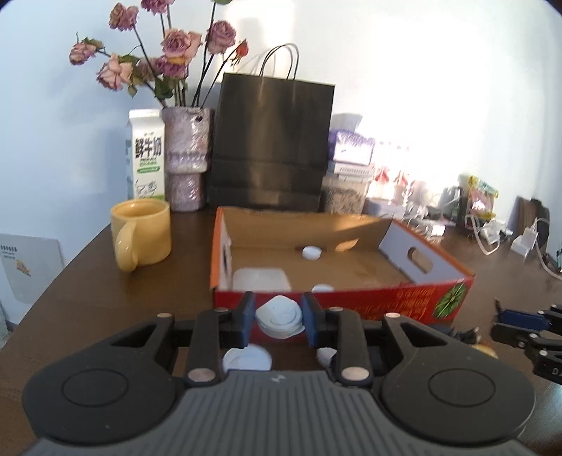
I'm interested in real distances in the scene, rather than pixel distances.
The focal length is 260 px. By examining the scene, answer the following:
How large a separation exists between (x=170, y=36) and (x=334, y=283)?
510 mm

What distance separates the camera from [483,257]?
0.54 metres

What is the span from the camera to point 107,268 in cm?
32.8

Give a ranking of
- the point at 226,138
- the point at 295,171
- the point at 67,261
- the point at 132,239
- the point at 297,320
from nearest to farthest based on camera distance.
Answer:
the point at 297,320, the point at 132,239, the point at 226,138, the point at 295,171, the point at 67,261

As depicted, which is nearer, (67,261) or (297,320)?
(297,320)

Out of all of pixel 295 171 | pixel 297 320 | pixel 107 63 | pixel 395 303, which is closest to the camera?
pixel 297 320

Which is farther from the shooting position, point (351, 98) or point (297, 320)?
point (351, 98)

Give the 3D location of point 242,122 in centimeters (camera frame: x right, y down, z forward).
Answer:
(-7.9, -24.4, 53.2)

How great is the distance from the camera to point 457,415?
36mm

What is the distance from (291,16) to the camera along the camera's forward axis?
0.52m

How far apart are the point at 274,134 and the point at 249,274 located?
36.3cm

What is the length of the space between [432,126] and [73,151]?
1118 mm

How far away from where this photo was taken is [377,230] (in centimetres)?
48.1

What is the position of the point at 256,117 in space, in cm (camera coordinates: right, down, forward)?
(-4.8, -25.5, 53.3)

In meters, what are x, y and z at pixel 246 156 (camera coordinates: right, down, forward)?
(-0.071, -0.170, 0.561)

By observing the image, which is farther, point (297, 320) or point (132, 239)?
point (132, 239)

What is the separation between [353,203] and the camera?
625 millimetres

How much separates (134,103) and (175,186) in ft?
0.93

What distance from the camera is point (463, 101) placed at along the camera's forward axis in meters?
0.66

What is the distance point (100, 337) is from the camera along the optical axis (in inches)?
8.34

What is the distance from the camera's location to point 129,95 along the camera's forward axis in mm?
548

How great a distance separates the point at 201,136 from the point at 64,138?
1.567 ft

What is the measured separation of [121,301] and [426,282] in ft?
1.43
